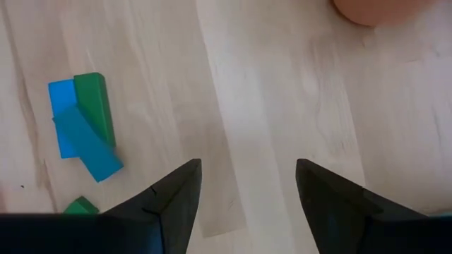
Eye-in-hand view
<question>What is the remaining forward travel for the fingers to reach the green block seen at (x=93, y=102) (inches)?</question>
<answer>4.6</answer>
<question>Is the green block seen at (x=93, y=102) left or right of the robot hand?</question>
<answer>left</answer>
